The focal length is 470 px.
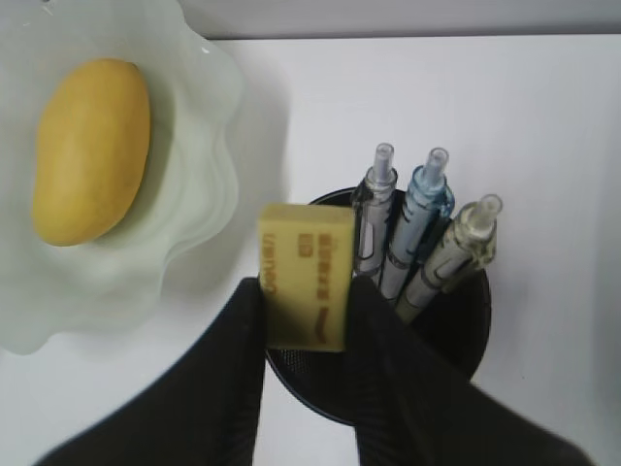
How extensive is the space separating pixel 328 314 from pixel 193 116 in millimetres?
237

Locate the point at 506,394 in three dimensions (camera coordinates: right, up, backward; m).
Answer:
(0.092, -0.085, -0.228)

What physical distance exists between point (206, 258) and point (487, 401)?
24.0cm

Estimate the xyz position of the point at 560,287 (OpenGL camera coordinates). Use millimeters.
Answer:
(119, -35, -230)

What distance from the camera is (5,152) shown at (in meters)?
0.331

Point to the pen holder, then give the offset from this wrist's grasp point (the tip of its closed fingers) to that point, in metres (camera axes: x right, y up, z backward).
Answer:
[454, 328], offset (0.056, -0.018, -0.064)

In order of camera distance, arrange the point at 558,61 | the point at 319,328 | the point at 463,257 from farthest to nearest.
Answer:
the point at 558,61 → the point at 463,257 → the point at 319,328

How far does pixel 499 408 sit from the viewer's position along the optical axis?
6.8cm

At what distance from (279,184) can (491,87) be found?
0.133m

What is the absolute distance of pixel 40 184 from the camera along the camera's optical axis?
0.283 metres

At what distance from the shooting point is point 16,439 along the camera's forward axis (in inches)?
11.93

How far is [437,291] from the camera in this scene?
0.179 m

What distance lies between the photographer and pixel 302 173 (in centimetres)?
28.8

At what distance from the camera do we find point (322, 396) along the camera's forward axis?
16.8cm

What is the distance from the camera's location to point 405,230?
16.7 centimetres

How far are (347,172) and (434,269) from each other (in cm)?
12.3

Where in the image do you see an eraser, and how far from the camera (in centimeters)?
[303,275], 10.8 centimeters

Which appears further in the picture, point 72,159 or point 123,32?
point 123,32

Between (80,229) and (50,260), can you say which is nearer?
(80,229)
